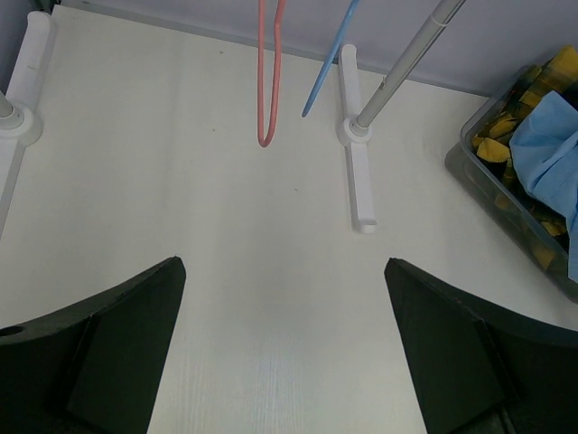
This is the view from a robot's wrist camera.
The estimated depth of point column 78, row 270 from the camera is 44 cm.
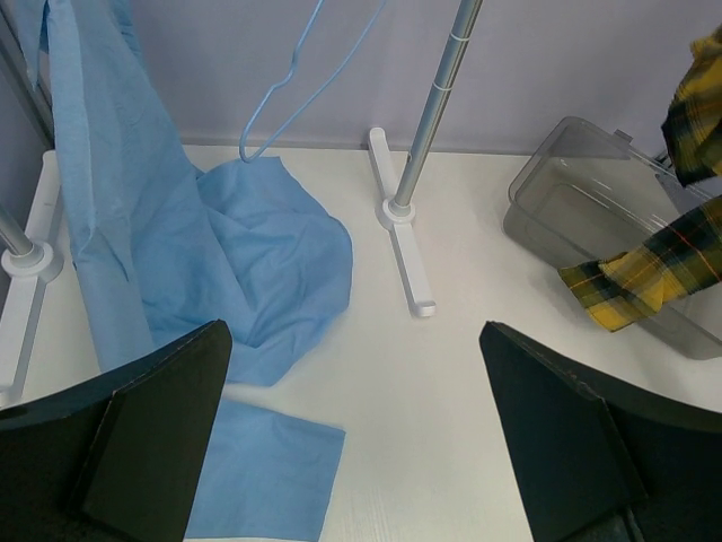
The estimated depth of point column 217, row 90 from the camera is 68 cm.
